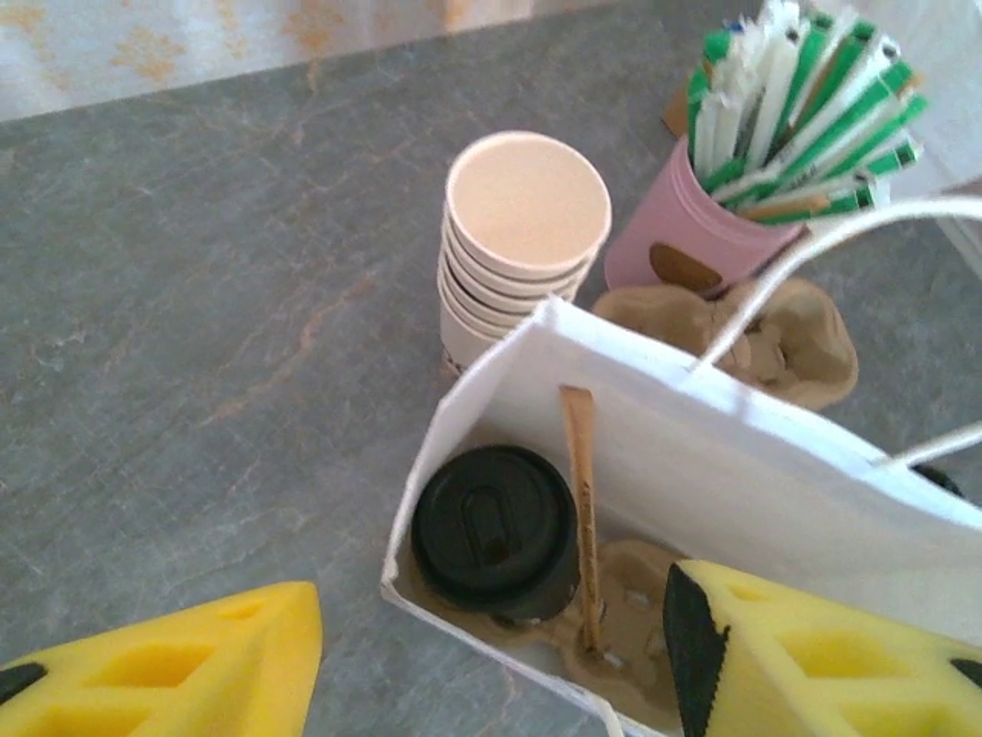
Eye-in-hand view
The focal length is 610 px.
[request] In terms of the image's left and right, which way does the round black plastic lid go to reach the white paper bag at (717, 472)?
[reply] Right.
[request] Based on the image, is the round black plastic lid less than 0.039 metres across? Return a boolean.
[reply] False
